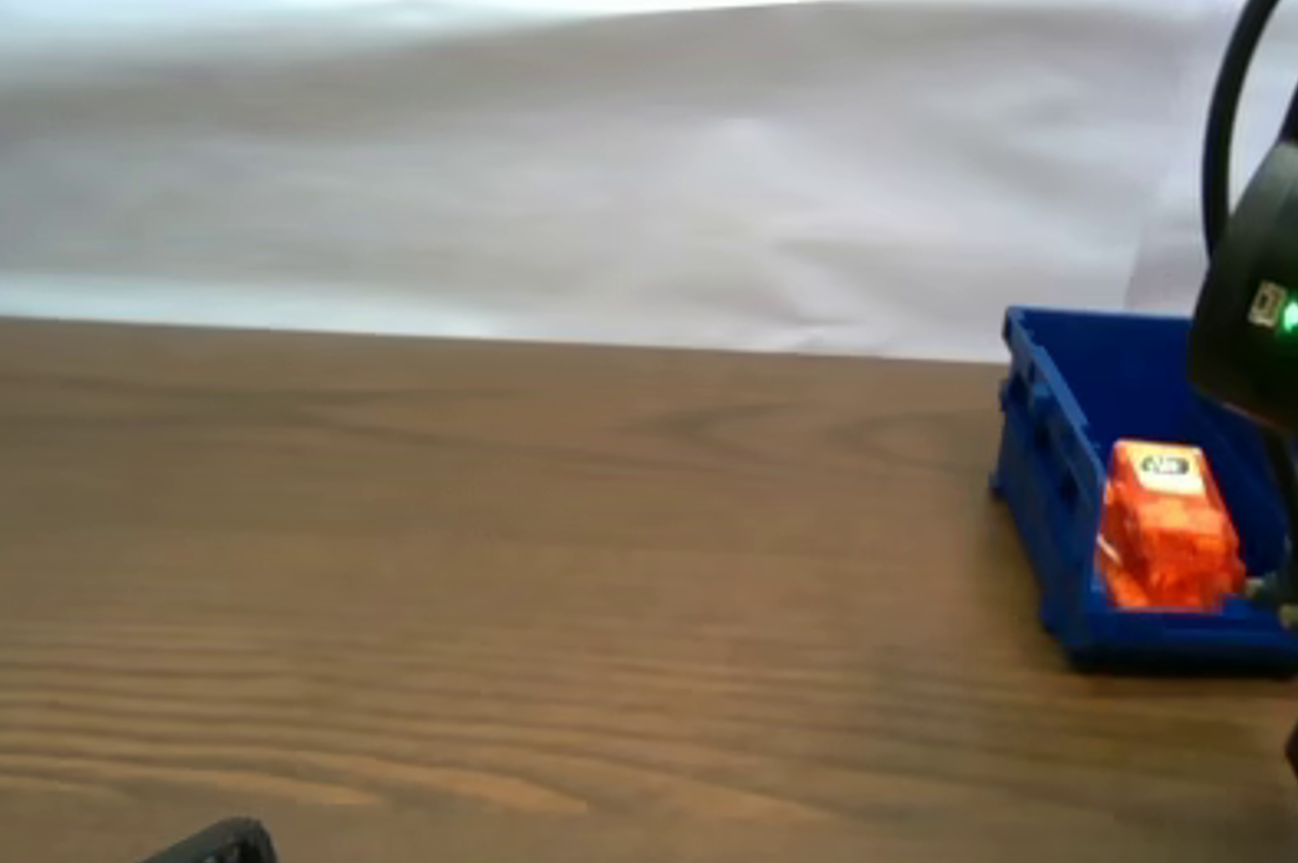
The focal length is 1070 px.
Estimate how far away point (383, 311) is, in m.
0.628
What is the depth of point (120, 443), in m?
0.506
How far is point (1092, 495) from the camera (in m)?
0.369
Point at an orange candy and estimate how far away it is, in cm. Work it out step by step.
Pixel: (1167, 525)
Edge pixels: (1166, 611), (1180, 447)
Span in the image = sqrt((1180 - 1166)^2 + (611 - 447)^2) = 165 px
Physical span: about 6.6 cm
Depth = focal length * physical span / span in the image = 1070 * 6.6 / 165 = 42.8 cm
